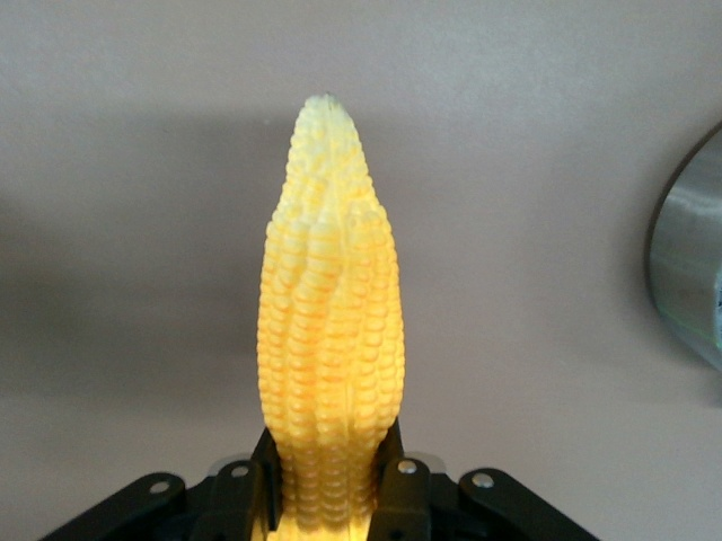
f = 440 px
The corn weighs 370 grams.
Query: Of the corn at column 329, row 327 and pixel column 643, row 193, which one is farther from the camera?
Result: pixel column 643, row 193
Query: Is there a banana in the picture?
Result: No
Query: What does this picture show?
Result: A yellow ear of corn sits between the black jaws of a gripper, in front of a plain grey surface with part of a round metallic object at the right edge.
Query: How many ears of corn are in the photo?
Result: Just one
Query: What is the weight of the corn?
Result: 370 grams
